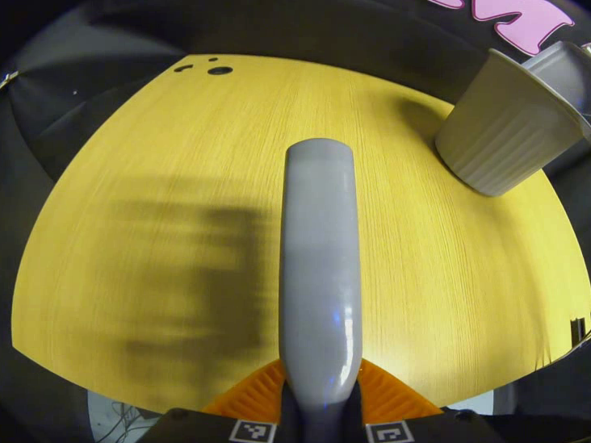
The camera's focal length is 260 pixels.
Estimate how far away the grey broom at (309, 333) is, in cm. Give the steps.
Actual size ≈ 3.6 cm
Opposite edges: (279, 333), (362, 333)
Size in the image = 362 − 279 = 83 px
Depth = focal length × actual size / size in the image = 260 × 3.6 / 83 = 11.3 cm
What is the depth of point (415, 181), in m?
0.34
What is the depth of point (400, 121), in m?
0.41
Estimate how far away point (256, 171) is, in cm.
28.0
